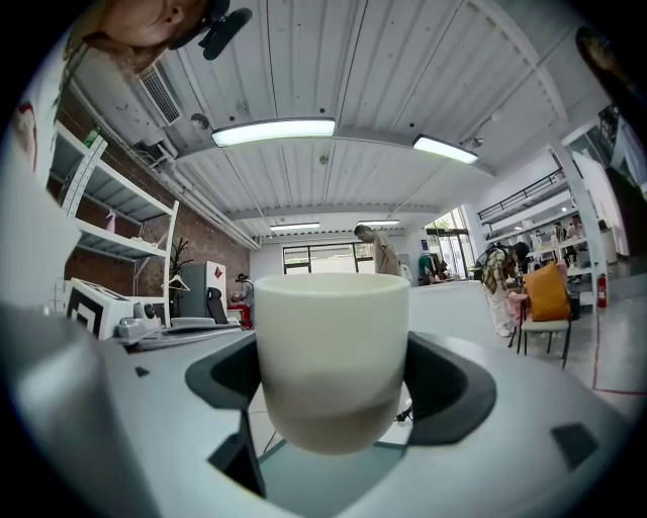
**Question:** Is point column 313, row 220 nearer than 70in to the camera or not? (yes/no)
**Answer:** no

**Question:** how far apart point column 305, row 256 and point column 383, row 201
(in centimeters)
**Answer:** approx 287.1cm

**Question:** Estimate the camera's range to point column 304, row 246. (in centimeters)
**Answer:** 497.5cm, roughly.

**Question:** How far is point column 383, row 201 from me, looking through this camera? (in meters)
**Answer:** Its depth is about 3.557m.

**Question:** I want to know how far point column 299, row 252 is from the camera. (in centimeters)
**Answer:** About 493.7cm.

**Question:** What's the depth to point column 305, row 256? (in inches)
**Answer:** I'd say 194.7in.

